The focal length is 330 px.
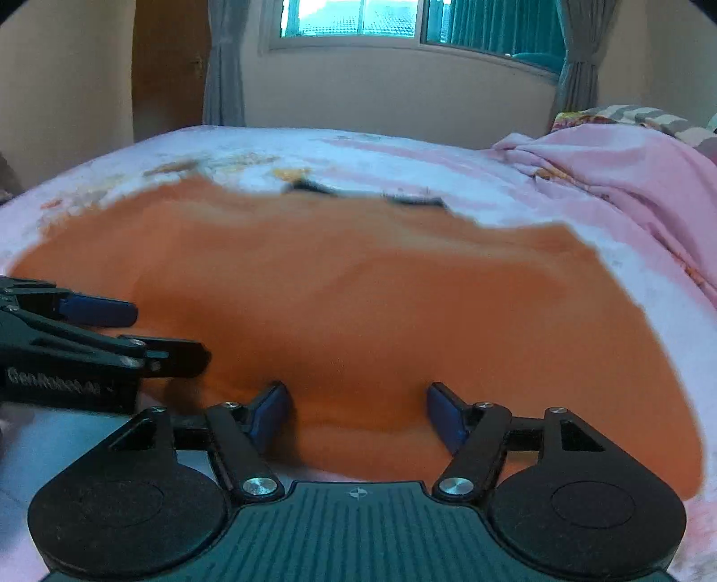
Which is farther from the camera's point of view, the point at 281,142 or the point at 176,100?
the point at 176,100

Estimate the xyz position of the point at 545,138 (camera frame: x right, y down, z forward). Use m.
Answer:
(0.420, -0.389, 0.597)

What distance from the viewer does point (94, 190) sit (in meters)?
0.417

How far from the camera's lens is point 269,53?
1378 mm

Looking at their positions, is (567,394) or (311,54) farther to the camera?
(311,54)

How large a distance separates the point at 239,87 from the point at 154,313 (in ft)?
6.171

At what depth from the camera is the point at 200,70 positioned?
1466 mm

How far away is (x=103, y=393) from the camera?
3.93 inches

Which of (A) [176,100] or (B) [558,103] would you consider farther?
(A) [176,100]

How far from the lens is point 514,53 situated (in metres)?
1.150

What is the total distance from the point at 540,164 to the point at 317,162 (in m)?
0.442

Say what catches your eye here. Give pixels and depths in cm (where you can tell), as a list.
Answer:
- window [403, 22]
- crumpled pink blanket [628, 170]: 36.3 cm

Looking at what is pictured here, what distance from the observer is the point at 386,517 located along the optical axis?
0.161 ft

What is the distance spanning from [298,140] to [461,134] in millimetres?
1040

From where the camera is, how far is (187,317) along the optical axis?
0.172m

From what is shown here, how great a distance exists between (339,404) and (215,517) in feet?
0.328

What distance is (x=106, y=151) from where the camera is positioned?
1716 millimetres

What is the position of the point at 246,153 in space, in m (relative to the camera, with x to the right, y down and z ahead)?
(-0.217, -0.299, 0.564)
